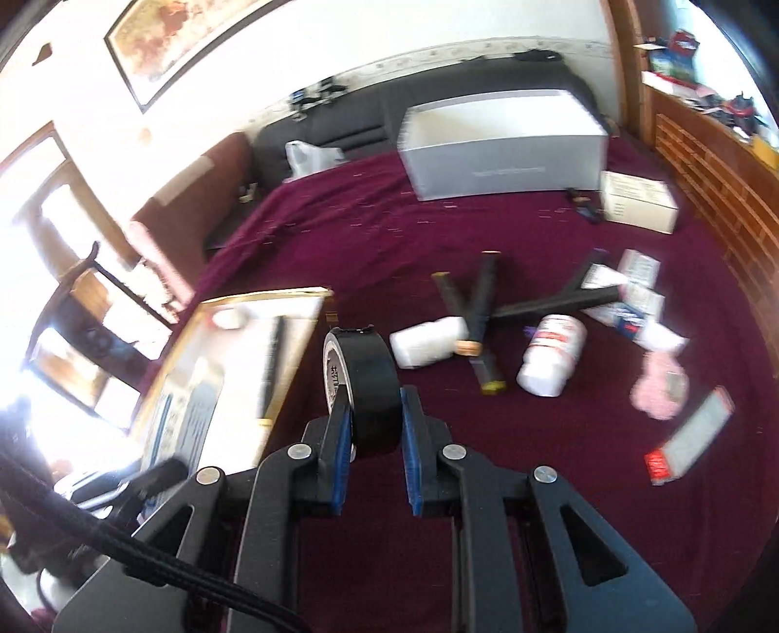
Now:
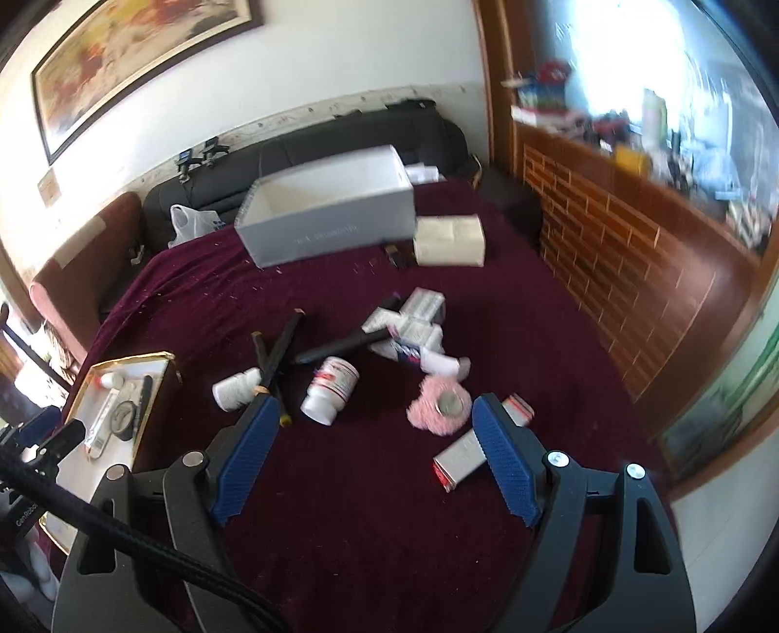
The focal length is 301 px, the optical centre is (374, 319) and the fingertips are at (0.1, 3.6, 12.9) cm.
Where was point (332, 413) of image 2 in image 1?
[562, 382]
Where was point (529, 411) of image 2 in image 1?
[730, 405]
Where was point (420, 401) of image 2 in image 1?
[647, 379]
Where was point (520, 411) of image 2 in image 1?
[725, 403]
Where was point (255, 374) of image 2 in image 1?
[456, 325]
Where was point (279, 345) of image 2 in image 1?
[480, 291]
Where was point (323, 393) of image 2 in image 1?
[556, 358]
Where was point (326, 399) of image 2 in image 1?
[560, 365]
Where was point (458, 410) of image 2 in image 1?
[680, 394]
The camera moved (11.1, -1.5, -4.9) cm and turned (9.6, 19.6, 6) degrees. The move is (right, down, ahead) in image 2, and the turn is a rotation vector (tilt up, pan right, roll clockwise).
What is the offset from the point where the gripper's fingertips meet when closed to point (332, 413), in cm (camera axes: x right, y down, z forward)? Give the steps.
In image 1: (562, 382)
Lens distortion: too large to triangulate
Depth ~ 25.9 cm
Right of the camera ~ -3.7 cm
Down from the camera ~ 8.4 cm
From the fingertips = (right, down, depth) - fingertips = (-3.7, 8.4, 25.9) - (0.1, 3.6, 12.9) = (-3.8, 4.8, 13.0) cm
Between the fingers? no
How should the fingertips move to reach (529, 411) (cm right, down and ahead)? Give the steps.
In image 1: (730, 405)
Lens distortion: too large to triangulate
Depth ~ 21.9 cm
Right of the camera ~ 13.0 cm
Down from the camera ~ 7.7 cm
From the fingertips = (right, down, depth) - fingertips = (13.0, 7.7, 21.9) - (0.1, 3.6, 12.9) = (12.9, 4.1, 9.0) cm
Between the fingers? no
